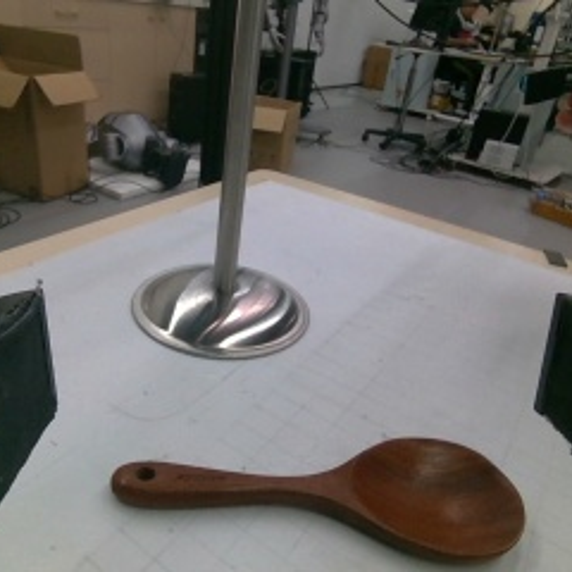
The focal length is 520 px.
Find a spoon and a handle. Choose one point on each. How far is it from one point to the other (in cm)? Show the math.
Spoon: pixel (415, 492), depth ≈ 27.6 cm
Handle: pixel (153, 485), depth ≈ 26.0 cm
Offset in the image plane ≈ 13.8 cm
Depth offset = 27.6 - 26.0 = 1.6 cm
Straight-line distance = √(offset in the image plane² + depth offset²) = √(13.8² + 1.6²) = 13.9 cm
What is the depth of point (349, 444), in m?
0.316
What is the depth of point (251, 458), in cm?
29.8
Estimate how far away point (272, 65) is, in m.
3.314
